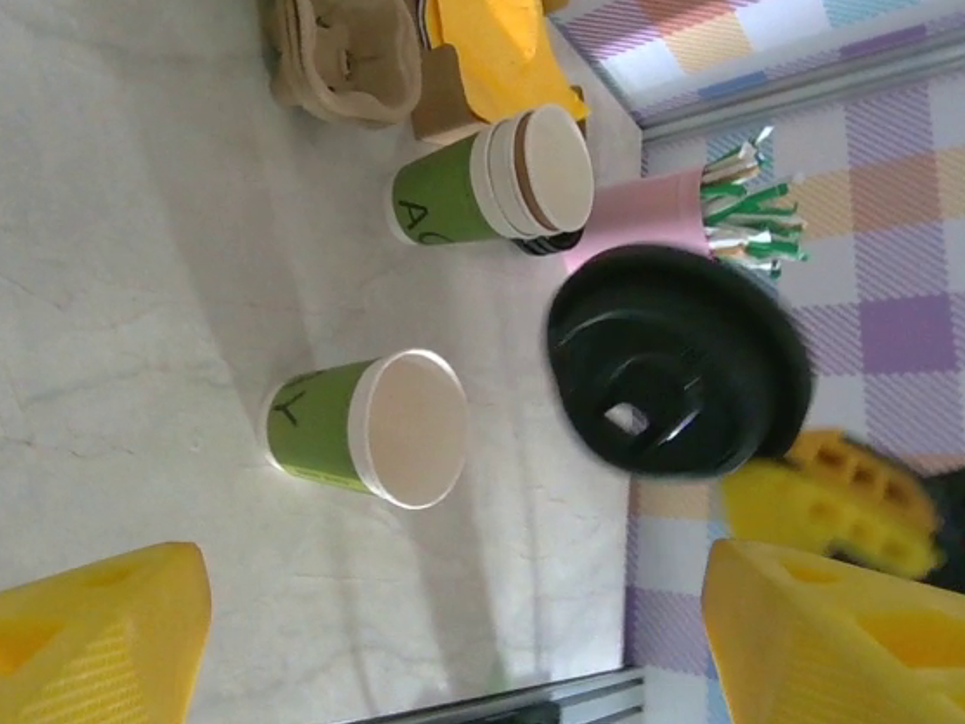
If a robot that mixes up left and right were told to grab the one on the left in this view, which of the cup at (376, 426) or the lid at (680, 366) would it grab? -> the lid
If the photo is rotated 180 degrees, on which side of the cup at (376, 426) does the lid at (680, 366) appear, left or right? -> left
For a time-of-flight sensor at the lens, would the cup at (376, 426) or the lid at (680, 366) return its echo later? Answer the lid at (680, 366) or the cup at (376, 426). -> the cup
